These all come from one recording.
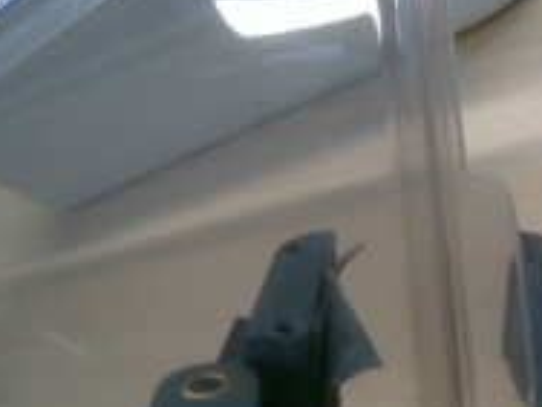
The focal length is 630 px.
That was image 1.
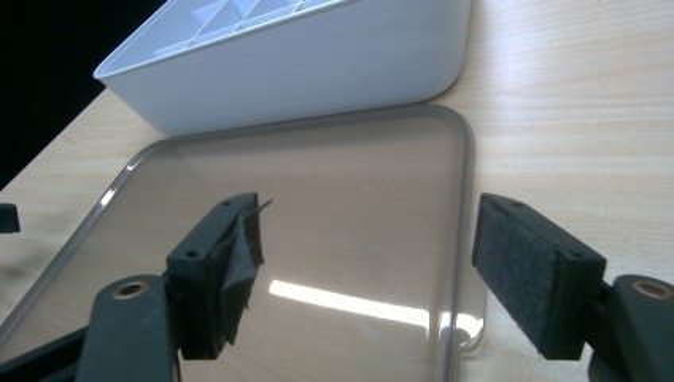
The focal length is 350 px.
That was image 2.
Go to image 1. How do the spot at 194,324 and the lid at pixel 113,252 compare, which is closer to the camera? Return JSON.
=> {"value": "spot at 194,324"}
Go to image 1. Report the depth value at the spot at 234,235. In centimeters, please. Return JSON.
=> {"value_cm": 22.9}
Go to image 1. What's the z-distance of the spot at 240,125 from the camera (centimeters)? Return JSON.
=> {"value_cm": 24.3}
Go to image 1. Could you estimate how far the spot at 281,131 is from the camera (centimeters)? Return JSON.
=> {"value_cm": 23.2}
